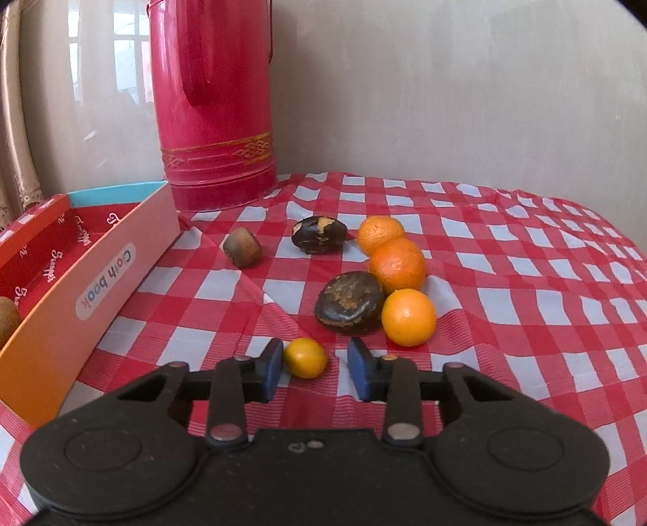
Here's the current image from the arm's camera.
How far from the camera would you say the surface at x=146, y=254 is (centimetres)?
22.4 cm
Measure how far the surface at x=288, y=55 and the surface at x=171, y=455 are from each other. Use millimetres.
450 mm
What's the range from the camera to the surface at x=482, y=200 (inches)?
13.6 in
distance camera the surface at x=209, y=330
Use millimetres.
182 mm
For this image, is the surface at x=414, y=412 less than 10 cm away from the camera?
Yes
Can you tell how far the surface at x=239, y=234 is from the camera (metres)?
0.224 m
